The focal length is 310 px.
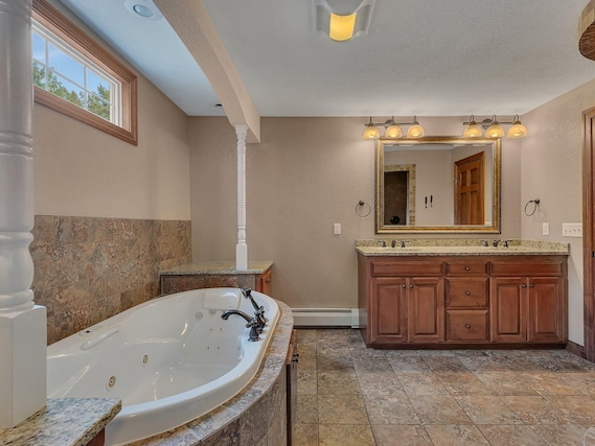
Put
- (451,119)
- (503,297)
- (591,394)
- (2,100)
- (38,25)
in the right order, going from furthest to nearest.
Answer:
(451,119) → (503,297) → (591,394) → (38,25) → (2,100)

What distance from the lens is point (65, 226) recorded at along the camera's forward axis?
175 cm

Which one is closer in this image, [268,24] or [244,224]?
[268,24]

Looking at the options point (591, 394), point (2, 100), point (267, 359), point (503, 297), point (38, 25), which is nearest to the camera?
point (2, 100)

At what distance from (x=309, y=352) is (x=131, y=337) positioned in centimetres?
148

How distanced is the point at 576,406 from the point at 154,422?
2441 millimetres

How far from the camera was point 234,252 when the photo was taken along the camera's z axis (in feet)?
11.3

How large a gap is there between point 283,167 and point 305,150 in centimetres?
30

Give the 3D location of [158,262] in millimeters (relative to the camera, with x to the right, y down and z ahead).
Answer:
(-1187, 341, 2718)

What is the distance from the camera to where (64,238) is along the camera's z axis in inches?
68.7

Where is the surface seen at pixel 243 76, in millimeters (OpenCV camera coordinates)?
(-426, -1161, 2480)

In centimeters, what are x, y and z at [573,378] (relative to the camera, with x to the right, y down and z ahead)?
(204, 115, 220)

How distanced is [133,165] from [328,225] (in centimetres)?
193

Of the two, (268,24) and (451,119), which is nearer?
(268,24)

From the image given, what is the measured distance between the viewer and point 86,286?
73.9 inches

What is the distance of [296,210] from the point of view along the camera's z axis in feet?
11.2

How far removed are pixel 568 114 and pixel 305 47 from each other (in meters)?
2.43

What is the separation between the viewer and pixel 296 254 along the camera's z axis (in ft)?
11.2

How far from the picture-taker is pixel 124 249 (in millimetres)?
2260

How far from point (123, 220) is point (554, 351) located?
3741 millimetres

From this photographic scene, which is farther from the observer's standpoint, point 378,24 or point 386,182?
point 386,182

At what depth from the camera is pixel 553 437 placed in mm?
1622

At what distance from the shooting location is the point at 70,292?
1.76m
